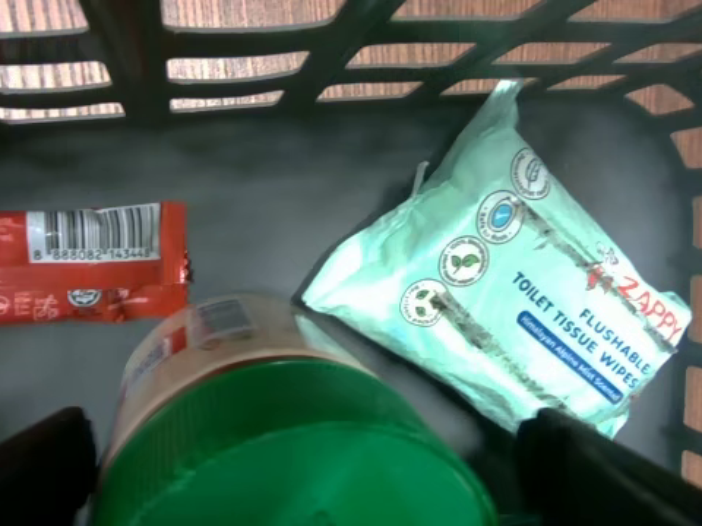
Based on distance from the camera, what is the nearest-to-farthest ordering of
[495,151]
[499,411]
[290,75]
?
[290,75] → [495,151] → [499,411]

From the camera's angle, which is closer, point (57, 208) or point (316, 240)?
point (57, 208)

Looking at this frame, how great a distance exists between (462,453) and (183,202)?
0.132m

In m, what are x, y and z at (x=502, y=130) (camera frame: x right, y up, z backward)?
(0.041, 0.036, -0.134)

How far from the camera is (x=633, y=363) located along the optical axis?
0.512 feet

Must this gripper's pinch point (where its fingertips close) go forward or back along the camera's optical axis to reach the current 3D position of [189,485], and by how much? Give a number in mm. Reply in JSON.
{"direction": "back", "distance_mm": 33}

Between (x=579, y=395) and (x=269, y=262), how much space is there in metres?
0.105

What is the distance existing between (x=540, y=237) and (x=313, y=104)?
0.240 ft

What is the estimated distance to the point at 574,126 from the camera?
0.164 metres

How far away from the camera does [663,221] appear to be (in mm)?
181

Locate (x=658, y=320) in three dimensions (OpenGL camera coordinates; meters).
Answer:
(0.096, -0.018, -0.156)

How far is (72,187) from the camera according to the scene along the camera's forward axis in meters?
0.121

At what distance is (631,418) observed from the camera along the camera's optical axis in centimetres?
19.8

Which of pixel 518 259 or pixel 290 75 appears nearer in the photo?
pixel 290 75

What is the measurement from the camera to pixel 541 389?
150 mm

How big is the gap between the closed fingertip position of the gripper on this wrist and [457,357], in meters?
0.061

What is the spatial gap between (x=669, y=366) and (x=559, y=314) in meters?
0.080

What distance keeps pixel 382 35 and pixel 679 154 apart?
0.134 meters

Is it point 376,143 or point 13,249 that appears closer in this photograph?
point 13,249

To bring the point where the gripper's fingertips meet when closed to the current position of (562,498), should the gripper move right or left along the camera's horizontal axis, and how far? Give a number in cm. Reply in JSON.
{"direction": "right", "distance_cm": 4.6}

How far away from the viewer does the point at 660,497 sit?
0.064m

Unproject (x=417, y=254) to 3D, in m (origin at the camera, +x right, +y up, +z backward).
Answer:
(0.018, 0.002, -0.133)

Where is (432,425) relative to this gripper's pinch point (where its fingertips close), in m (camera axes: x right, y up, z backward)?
(0.037, -0.025, -0.079)

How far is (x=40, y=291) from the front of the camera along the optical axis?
0.366ft

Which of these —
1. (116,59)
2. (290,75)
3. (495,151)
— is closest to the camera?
(116,59)

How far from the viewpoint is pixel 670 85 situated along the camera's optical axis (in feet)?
0.479

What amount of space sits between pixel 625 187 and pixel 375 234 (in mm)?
101
